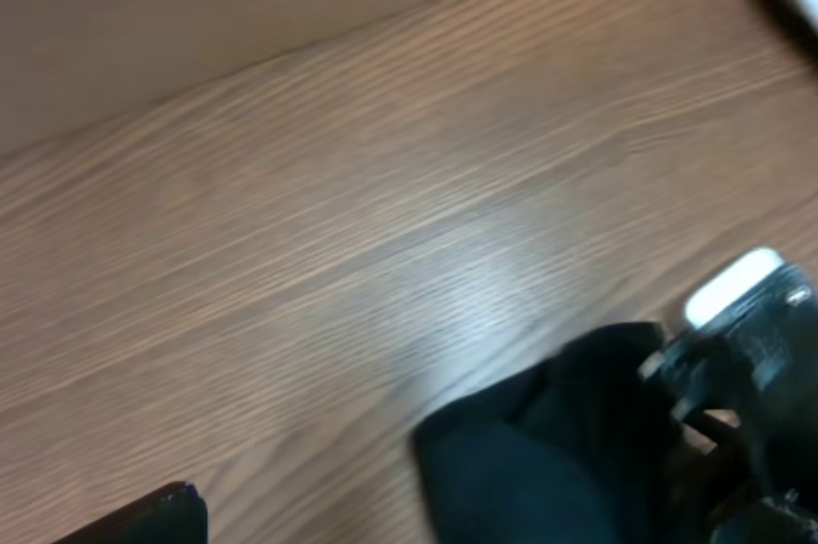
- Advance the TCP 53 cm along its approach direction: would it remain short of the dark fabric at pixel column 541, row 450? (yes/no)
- no
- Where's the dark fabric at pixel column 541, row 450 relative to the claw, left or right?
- right
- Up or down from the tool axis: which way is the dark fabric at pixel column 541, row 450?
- down
